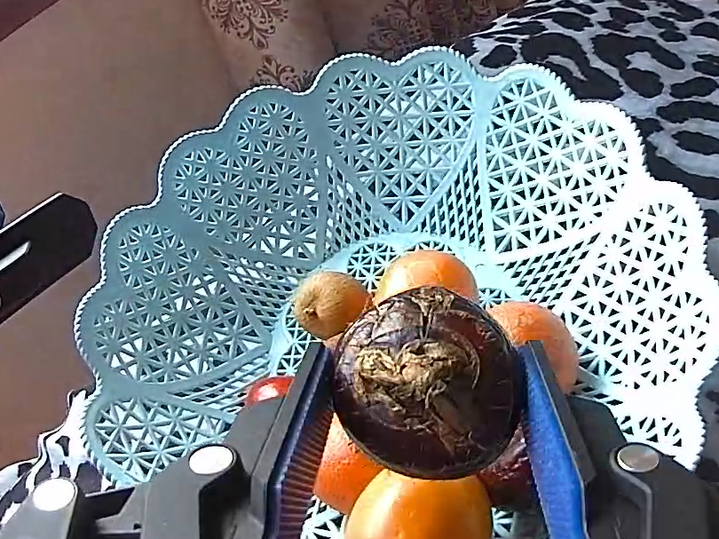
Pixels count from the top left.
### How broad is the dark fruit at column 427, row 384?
The dark fruit at column 427, row 384: about 39 millimeters.

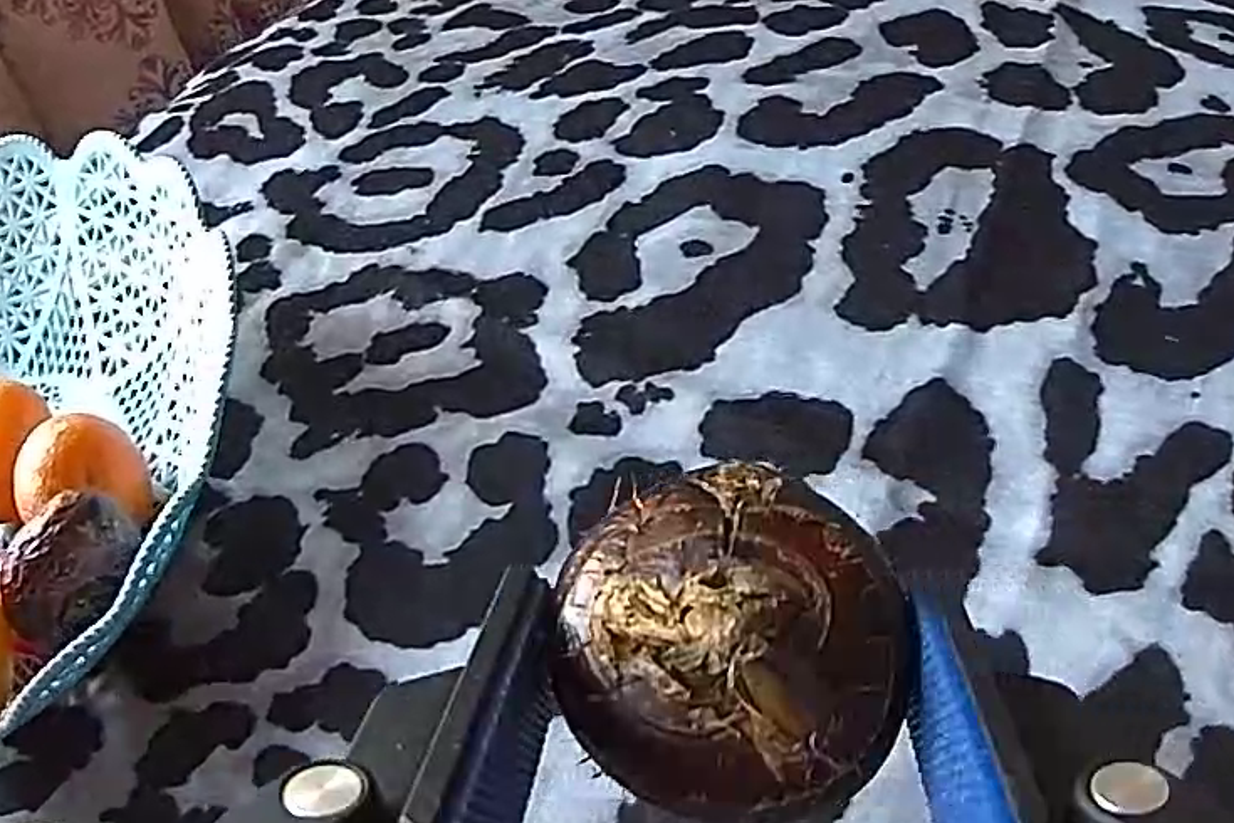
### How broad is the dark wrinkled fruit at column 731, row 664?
The dark wrinkled fruit at column 731, row 664: about 39 millimeters.

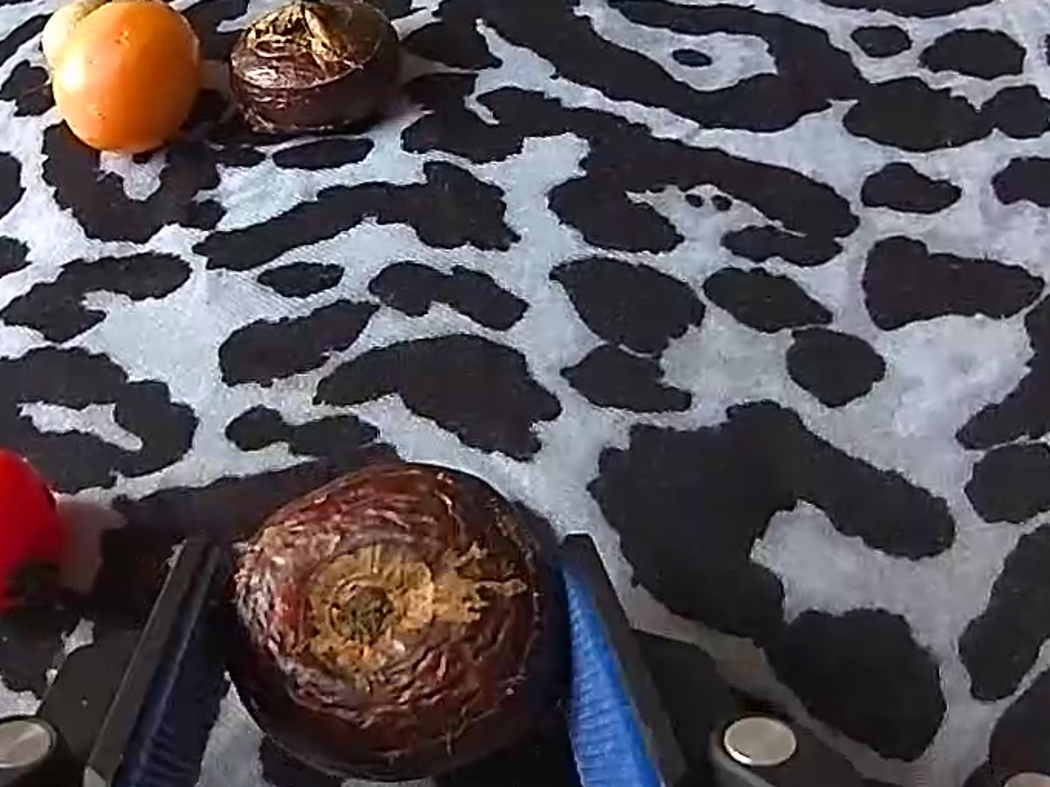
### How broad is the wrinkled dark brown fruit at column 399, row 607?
The wrinkled dark brown fruit at column 399, row 607: about 39 millimeters.

